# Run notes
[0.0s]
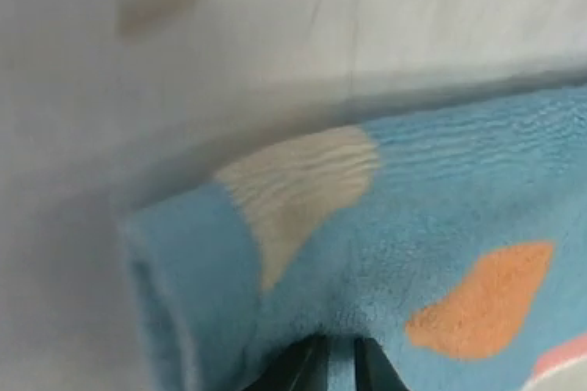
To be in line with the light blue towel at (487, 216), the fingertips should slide 0.034 m to the right.
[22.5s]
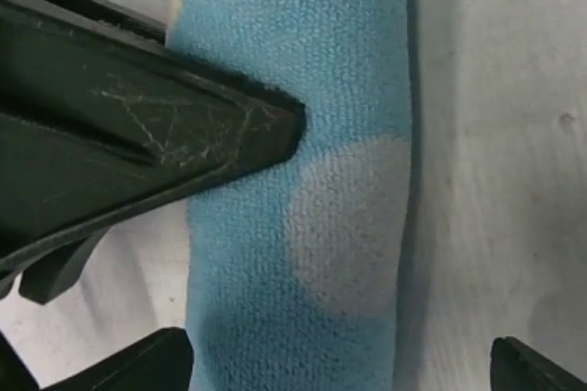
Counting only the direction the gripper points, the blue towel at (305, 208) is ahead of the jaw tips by 0.023 m.
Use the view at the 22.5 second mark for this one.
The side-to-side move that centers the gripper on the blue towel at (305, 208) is 0.008 m to the left.
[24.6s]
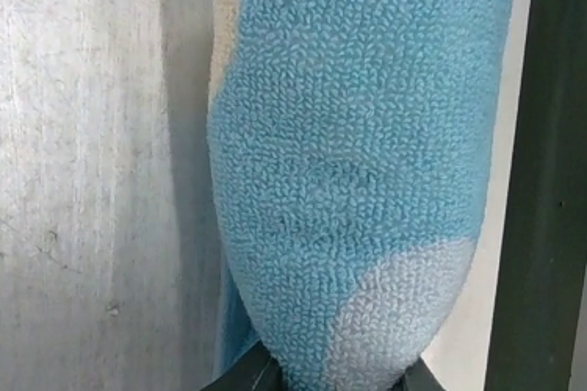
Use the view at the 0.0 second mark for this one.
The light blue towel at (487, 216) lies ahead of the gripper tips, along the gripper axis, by 0.017 m.
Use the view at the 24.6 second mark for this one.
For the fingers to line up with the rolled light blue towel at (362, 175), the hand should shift 0.006 m to the right.
